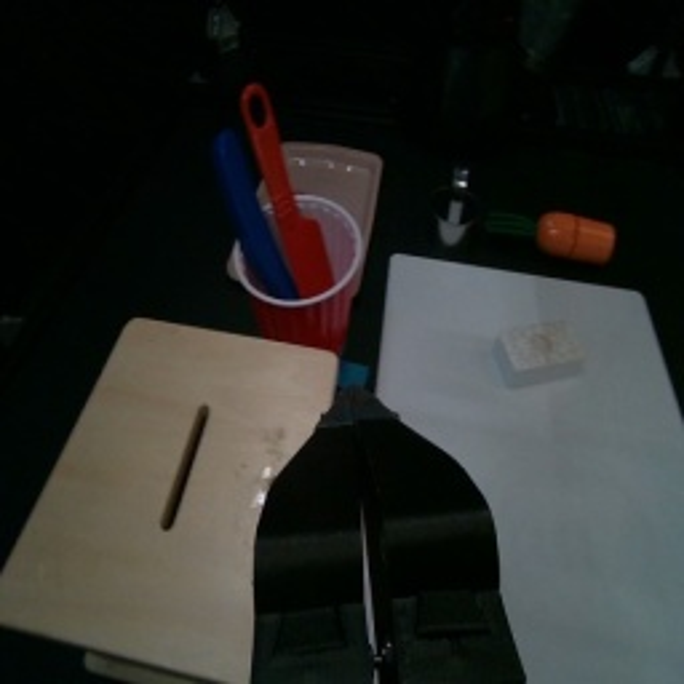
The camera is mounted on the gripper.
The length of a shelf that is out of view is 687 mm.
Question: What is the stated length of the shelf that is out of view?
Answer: The stated length of the shelf is 687 mm.

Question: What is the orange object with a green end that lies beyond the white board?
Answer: It appears to be a toy carrot.

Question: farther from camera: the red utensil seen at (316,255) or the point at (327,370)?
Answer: That's the red utensil seen at (316,255).

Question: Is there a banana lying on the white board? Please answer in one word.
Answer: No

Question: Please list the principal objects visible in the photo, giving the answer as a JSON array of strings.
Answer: ["wooden board with a slot", "white board", "cup", "red utensil", "blue utensil", "toy carrot", "pale rectangular block", "small metallic cup", "black gripper"]

